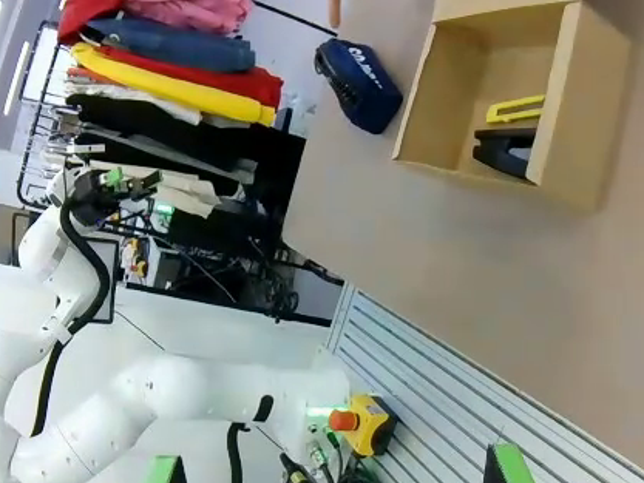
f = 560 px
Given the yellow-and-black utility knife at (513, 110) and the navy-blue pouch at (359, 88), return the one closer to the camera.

the yellow-and-black utility knife

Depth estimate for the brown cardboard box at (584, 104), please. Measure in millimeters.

456 millimeters

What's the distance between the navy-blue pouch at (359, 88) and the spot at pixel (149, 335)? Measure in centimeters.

73.3 centimeters

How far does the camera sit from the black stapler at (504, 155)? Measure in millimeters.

580 millimeters

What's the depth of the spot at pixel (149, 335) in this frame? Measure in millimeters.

1203 millimeters

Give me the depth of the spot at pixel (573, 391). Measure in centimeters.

46.2 centimeters

